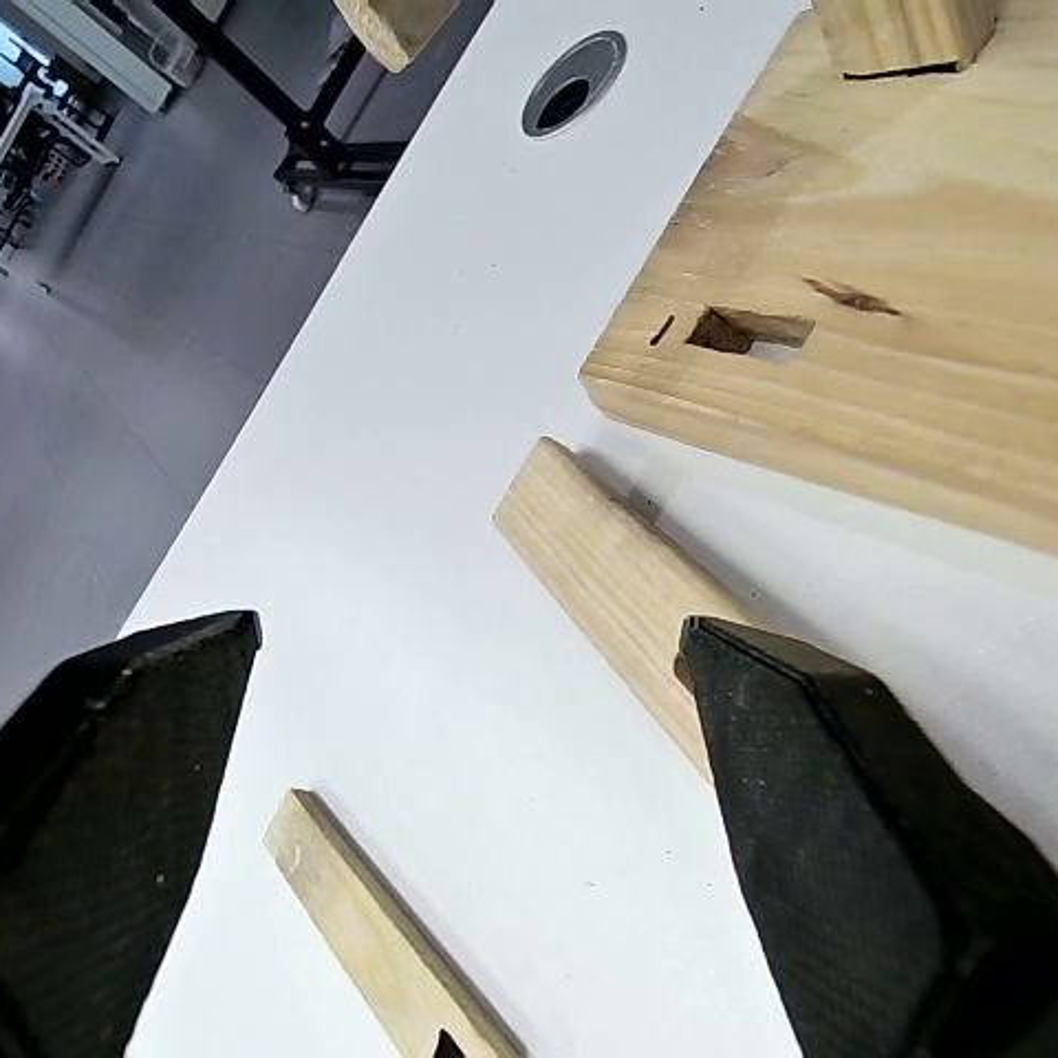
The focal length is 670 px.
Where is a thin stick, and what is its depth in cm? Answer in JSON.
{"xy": [375, 937], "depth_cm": 21.7}
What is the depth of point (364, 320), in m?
0.38
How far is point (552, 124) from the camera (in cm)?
32.7
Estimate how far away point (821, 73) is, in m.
0.20
